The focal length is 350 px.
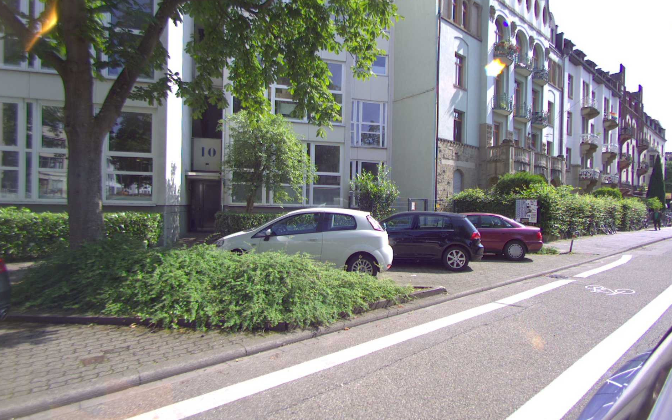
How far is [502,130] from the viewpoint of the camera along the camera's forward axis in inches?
992

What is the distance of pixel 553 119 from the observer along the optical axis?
32158 mm

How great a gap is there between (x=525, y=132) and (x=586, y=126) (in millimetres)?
15322

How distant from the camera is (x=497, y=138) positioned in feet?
85.0

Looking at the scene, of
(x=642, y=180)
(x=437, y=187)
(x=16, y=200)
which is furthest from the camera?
(x=642, y=180)

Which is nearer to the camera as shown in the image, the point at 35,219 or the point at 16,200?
the point at 35,219

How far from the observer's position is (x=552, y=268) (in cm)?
934

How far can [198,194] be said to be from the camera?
15749 mm

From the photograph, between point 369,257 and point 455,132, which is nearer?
point 369,257

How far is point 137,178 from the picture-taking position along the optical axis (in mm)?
11085

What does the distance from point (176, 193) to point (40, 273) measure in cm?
790

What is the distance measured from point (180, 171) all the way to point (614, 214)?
83.3 feet

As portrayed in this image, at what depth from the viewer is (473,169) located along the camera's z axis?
76.2 ft

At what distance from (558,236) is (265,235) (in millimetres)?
15129

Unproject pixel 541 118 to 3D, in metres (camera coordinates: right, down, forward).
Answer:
(16.02, -6.88, 27.64)

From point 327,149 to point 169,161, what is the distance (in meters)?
9.39

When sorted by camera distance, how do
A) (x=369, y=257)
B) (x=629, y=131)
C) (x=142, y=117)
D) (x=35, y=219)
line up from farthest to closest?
(x=629, y=131) > (x=142, y=117) > (x=35, y=219) > (x=369, y=257)

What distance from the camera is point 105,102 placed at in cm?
570

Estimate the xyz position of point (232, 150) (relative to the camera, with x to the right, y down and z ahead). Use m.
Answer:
(-3.68, -2.04, 12.51)

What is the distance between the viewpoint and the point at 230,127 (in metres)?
12.3

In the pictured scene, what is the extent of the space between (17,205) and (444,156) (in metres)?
19.4

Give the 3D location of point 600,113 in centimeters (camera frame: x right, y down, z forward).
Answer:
(2763, -969, 3700)

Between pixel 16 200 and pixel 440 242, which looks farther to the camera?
pixel 16 200
